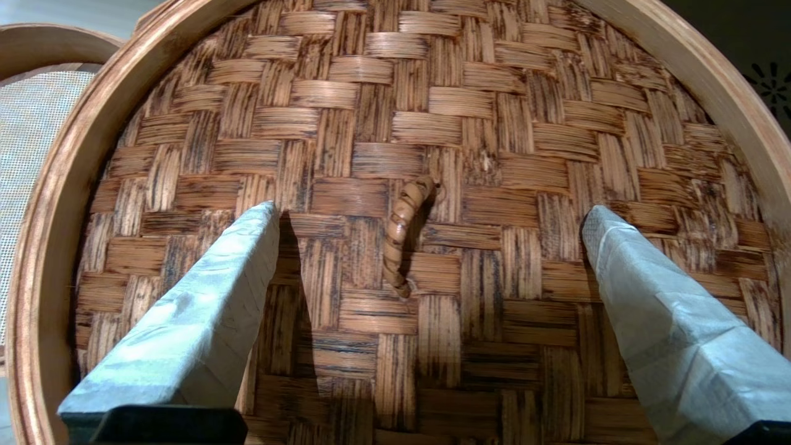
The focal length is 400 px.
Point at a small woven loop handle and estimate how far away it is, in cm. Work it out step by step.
Pixel: (418, 189)
Opposite edges: (392, 285), (417, 178)
Apparent size = √((417 − 392)² + (285 − 178)²) = 110 px
Real size ≈ 3.7 cm
Distance from the camera = focal length × real size ÷ apparent size = 400 × 3.7 ÷ 110 = 13.5 cm
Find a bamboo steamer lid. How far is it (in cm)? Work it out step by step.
Pixel: (336, 99)
Opposite edges: (87, 221), (762, 221)
Apparent size = 762 − 87 = 675 px
Real size ≈ 25.1 cm
Distance from the camera = focal length × real size ÷ apparent size = 400 × 25.1 ÷ 675 = 14.9 cm
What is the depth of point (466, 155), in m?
0.144
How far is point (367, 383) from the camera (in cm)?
12.4
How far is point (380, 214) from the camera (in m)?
0.138
